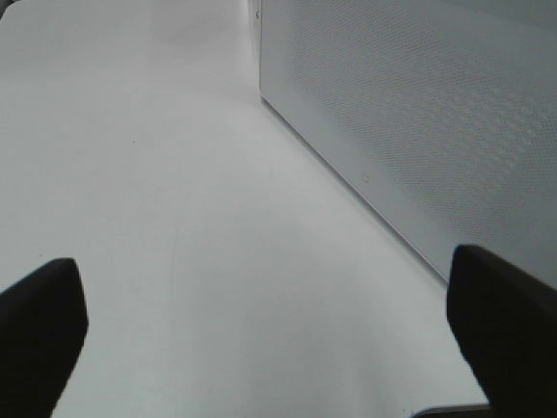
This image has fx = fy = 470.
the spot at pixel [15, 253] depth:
0.418 metres.
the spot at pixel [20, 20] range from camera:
0.638 metres.
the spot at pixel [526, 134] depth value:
0.285 metres.
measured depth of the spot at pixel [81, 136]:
0.509 metres.
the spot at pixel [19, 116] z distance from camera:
0.525 metres.
